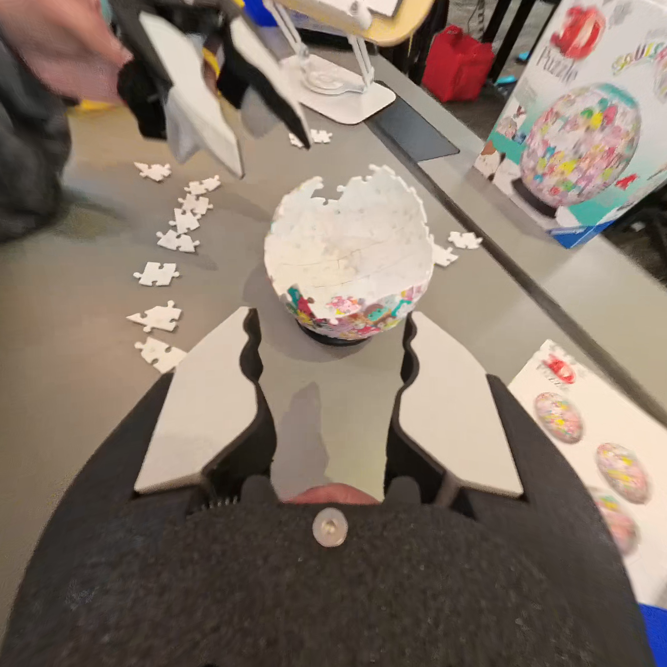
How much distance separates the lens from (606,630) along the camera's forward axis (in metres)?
0.042

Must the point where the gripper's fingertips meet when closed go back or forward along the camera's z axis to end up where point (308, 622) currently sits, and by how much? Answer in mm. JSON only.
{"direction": "back", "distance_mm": 104}

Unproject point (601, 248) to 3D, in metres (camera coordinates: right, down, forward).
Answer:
(0.359, -0.113, 0.375)

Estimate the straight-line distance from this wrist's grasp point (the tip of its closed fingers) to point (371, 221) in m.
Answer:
0.150

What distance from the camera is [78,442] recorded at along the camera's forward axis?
203 millimetres

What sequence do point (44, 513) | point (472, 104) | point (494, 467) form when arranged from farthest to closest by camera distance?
1. point (472, 104)
2. point (44, 513)
3. point (494, 467)

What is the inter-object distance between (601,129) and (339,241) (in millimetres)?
308

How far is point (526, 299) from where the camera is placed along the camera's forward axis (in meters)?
0.316

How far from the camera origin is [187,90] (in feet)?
0.558

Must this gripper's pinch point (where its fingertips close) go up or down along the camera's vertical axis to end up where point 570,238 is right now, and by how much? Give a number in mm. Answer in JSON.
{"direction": "up", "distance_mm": 111}

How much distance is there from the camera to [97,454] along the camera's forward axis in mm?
64

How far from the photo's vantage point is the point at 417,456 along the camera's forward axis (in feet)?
0.219

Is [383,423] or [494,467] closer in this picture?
[494,467]

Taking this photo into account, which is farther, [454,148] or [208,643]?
[454,148]

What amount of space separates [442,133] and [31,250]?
58.4cm

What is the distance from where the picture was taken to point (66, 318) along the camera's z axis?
246 mm

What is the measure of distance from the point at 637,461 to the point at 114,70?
0.517 m

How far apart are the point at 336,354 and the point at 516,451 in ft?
0.646

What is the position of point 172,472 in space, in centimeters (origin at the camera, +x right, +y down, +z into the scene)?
(-3.5, 3.0, 6.1)

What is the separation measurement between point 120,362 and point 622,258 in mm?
587

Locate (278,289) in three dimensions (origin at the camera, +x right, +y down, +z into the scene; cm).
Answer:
(-4.0, -3.2, 20.2)

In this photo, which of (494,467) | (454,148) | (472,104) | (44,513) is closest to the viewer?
(494,467)

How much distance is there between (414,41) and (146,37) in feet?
4.999

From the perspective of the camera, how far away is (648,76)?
25.7cm

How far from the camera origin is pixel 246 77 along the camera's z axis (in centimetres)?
21.7

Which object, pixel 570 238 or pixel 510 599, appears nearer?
pixel 510 599

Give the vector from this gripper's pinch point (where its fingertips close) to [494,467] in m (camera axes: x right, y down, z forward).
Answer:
(0.037, 0.040, -0.080)
